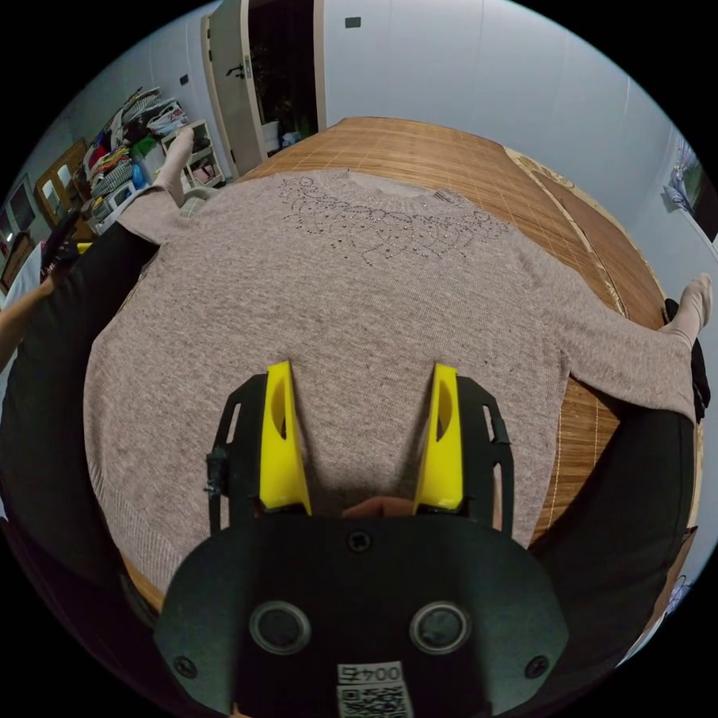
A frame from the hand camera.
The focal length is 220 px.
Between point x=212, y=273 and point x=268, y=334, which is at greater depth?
Point x=212, y=273
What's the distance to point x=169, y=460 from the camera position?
12.5 cm
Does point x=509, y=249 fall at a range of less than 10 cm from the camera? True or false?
False
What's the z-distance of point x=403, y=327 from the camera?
17.6 cm
